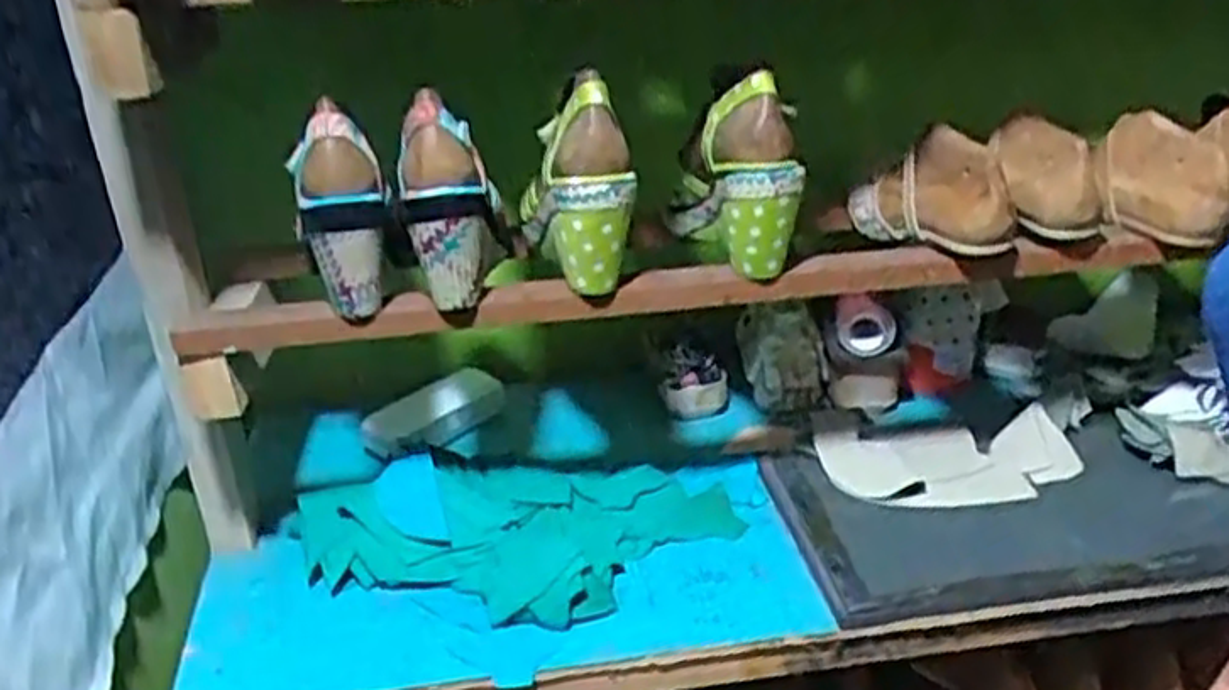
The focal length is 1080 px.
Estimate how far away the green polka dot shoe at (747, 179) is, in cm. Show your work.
Edges: (772, 72), (722, 249)
Real size across the view ≈ 14.7 cm
Size in the image = sqrt((772 - 722)^2 + (249 - 72)^2) = 184 px
Depth = focal length * real size / size in the image = 1080 * 14.7 / 184 = 86.3 cm
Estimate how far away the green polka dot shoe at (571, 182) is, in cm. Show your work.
Edges: (604, 80), (562, 275)
Real size across the view ≈ 15.2 cm
Size in the image = sqrt((604 - 562)^2 + (275 - 80)^2) = 199 px
Depth = focal length * real size / size in the image = 1080 * 15.2 / 199 = 82.5 cm
